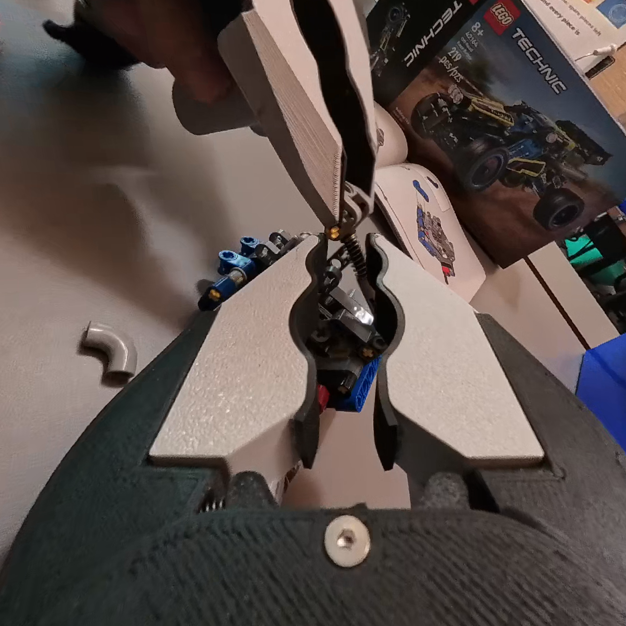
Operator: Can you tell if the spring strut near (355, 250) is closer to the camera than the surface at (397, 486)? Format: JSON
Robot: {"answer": true}
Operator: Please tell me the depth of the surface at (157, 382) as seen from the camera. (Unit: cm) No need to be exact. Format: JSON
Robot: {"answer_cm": 8}
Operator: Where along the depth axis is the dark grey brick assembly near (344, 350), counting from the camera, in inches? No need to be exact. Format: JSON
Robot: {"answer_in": 6}
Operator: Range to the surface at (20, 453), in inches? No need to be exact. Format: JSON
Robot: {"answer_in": 5}
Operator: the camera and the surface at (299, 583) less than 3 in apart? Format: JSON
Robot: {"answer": true}
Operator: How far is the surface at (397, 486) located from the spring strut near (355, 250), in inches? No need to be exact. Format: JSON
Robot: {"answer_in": 4}
